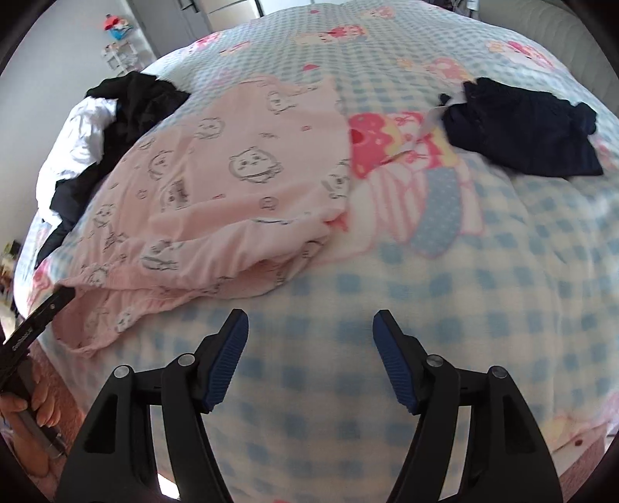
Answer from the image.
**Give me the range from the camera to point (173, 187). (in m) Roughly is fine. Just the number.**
0.20

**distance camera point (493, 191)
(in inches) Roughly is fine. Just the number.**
6

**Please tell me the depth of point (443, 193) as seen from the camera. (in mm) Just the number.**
152

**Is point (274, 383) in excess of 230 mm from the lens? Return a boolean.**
false

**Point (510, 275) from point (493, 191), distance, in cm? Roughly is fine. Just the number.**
8

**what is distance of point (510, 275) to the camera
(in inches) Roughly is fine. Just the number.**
4

